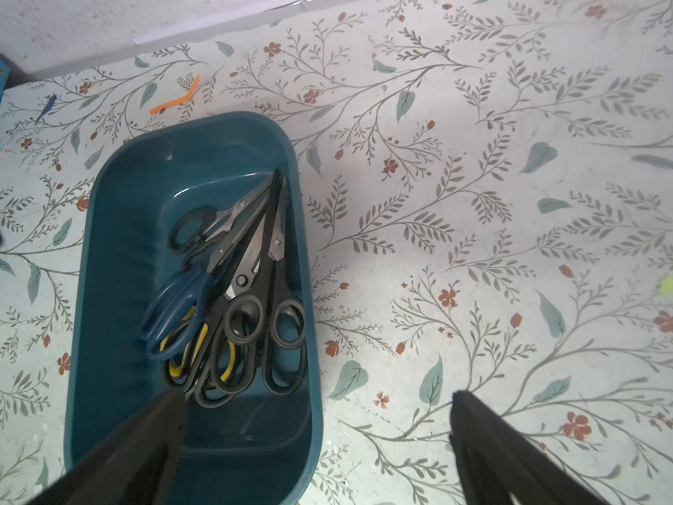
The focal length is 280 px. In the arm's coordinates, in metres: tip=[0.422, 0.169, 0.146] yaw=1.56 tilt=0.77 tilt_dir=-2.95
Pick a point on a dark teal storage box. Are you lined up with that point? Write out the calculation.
Dark teal storage box: pixel (249, 456)
Going straight down, the gripper lands at: (348, 369)
Error right in the picture ≈ -0.075 m
Error up in the picture ≈ -0.060 m
Picture right, in the arm's axes = (cos(yaw), sin(yaw)) = (cos(1.56), sin(1.56)) = (0.011, 1.000)
Picture up, in the arm's axes = (-sin(yaw), cos(yaw)) = (-1.000, 0.011)
Move = error right × picture right + error up × picture up = -0.075 × (0.011, 1.000) + (-0.060) × (-1.000, 0.011) = (0.059, -0.076) m
New position = tip + move = (0.422, 0.169) + (0.059, -0.076) = (0.481, 0.093) m
Length of the move = √(0.059² + (-0.076)²) = 0.096 m
Lined up (within 0.02 m)? 0.096 ≥ 0.02, so no
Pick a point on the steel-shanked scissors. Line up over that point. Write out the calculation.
Steel-shanked scissors: pixel (185, 293)
Going straight down, the gripper lands at: (348, 369)
Error right in the picture ≈ -0.141 m
Error up in the picture ≈ 0.055 m
Picture right, in the arm's axes = (cos(yaw), sin(yaw)) = (cos(1.56), sin(1.56)) = (0.011, 1.000)
Picture up, in the arm's axes = (-sin(yaw), cos(yaw)) = (-1.000, 0.011)
Move = error right × picture right + error up × picture up = -0.141 × (0.011, 1.000) + 0.055 × (-1.000, 0.011) = (-0.057, -0.140) m
New position = tip + move = (0.422, 0.169) + (-0.057, -0.140) = (0.365, 0.029) m
Length of the move = √((-0.057)² + (-0.140)²) = 0.151 m
Already lined up (within 0.02 m)? 0.151 ≥ 0.02, so no
